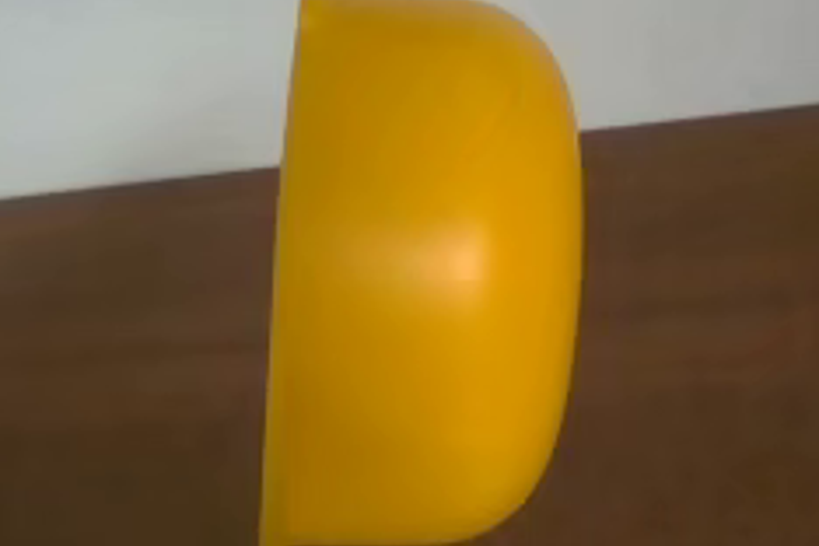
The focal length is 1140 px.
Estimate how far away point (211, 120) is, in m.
0.572
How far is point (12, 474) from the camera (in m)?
0.506
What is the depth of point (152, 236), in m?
0.582
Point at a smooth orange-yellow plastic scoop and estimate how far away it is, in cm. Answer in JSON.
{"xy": [428, 187], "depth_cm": 9.9}
